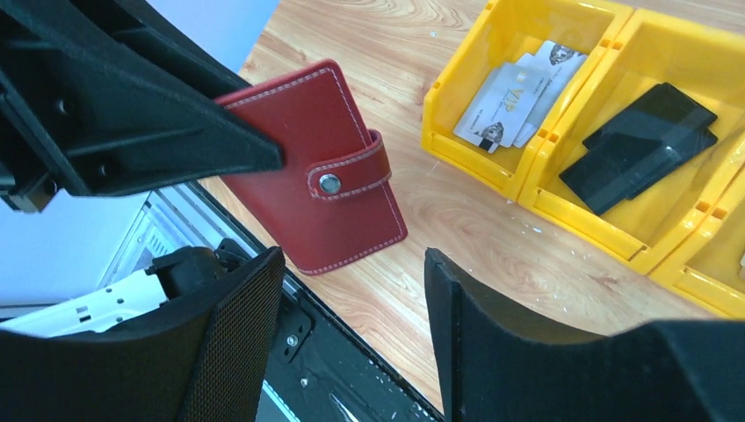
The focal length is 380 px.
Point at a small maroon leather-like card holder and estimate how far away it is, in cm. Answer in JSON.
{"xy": [321, 202], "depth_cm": 18.4}
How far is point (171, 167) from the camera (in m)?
0.16
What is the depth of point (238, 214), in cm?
56.4
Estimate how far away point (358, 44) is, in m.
0.52
